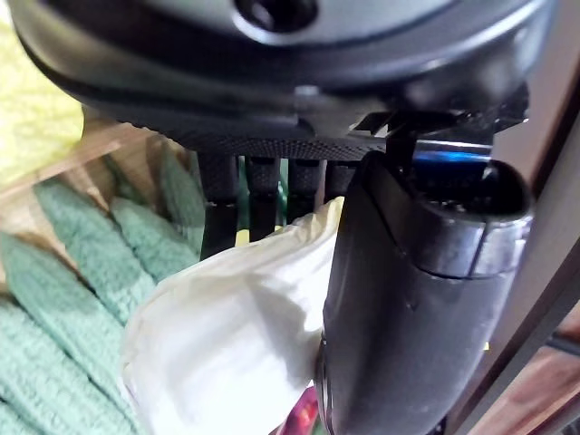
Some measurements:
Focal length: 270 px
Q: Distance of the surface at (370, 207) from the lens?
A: 0.056m.
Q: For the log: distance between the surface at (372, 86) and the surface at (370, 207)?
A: roughly 0.023m
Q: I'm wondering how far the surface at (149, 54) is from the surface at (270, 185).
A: Roughly 0.104m in a straight line.
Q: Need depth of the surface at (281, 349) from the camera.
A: Depth: 0.086m.
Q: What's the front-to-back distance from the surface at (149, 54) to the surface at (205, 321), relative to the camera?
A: 0.050m behind.
